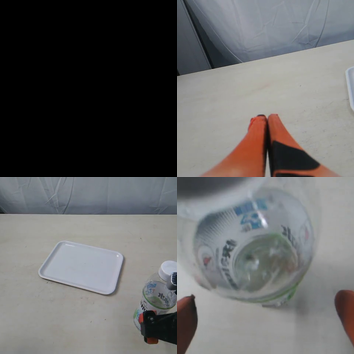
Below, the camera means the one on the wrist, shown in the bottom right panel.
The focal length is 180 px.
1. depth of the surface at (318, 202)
The camera is 26 centimetres from the surface at (318, 202).
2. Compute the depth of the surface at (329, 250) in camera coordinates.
Maybe 24 centimetres.
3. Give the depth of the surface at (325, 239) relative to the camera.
Around 25 centimetres.
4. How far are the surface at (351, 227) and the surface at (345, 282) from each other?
Approximately 8 centimetres.
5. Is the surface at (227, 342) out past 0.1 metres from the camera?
Yes
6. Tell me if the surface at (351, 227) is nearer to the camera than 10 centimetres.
No
